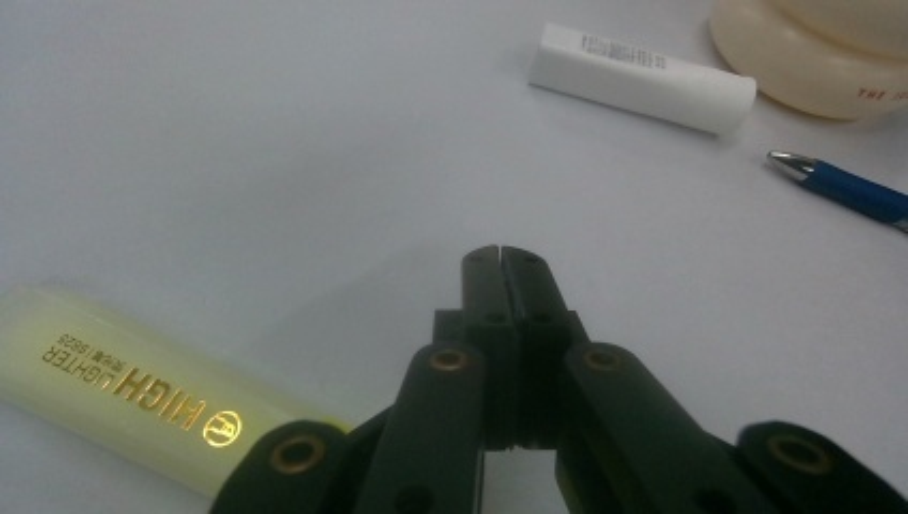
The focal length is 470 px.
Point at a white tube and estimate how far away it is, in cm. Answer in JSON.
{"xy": [643, 76], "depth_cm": 18.6}
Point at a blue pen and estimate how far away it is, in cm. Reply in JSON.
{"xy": [846, 187], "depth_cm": 18.5}
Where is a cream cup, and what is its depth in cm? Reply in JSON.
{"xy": [823, 54], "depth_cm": 19.6}
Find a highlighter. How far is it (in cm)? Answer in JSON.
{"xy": [138, 403], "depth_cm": 10.2}
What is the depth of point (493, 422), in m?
0.077
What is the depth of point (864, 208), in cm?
18.6
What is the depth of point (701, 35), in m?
0.246
